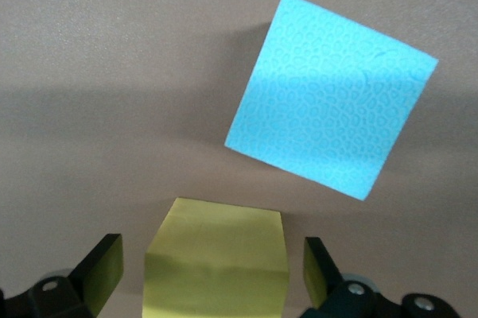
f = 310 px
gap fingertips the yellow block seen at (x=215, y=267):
4.0 cm
